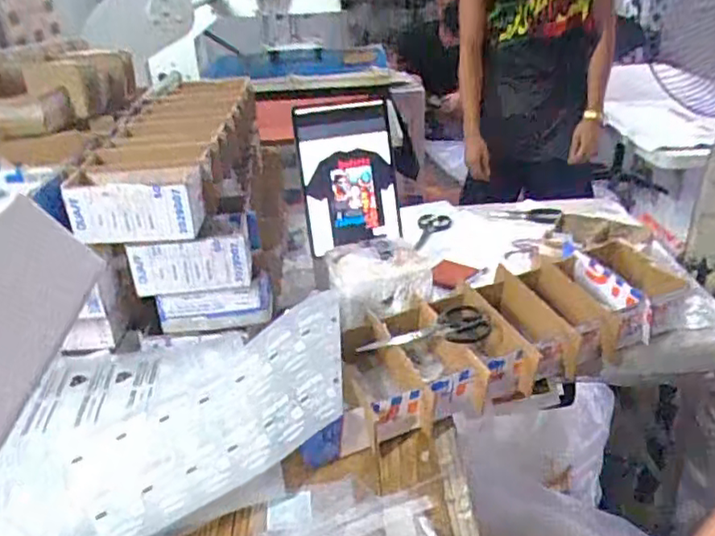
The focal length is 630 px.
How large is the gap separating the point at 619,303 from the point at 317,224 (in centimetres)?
51.4

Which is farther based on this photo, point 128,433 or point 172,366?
point 172,366

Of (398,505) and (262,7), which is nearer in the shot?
(398,505)

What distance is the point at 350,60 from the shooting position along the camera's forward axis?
2.209 metres

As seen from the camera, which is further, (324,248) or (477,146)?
(477,146)

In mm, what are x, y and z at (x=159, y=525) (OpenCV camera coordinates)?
(-214, 278, 681)

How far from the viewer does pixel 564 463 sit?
137.0 centimetres

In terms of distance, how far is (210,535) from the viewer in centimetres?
74.0

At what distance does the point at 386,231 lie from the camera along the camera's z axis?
3.685 ft

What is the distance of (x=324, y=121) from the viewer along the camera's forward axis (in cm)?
106.3

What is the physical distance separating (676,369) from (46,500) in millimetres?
903

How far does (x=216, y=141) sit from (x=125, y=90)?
30.9cm

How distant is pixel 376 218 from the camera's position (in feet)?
3.696

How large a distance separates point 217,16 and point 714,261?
5.742ft

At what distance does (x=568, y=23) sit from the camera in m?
1.732

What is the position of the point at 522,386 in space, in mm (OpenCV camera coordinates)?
(242, 174, 922)

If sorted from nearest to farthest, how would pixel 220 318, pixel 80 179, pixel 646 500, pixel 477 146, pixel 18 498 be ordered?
1. pixel 18 498
2. pixel 80 179
3. pixel 220 318
4. pixel 646 500
5. pixel 477 146

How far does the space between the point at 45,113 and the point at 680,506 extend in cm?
178.7

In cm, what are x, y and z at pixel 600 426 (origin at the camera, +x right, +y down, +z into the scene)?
(52.5, 34.2, 136.3)

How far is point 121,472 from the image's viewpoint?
0.701 meters

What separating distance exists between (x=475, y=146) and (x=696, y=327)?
1.084 meters

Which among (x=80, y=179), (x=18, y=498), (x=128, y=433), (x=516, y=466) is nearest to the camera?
(x=18, y=498)

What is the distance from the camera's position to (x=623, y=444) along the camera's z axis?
1607 millimetres
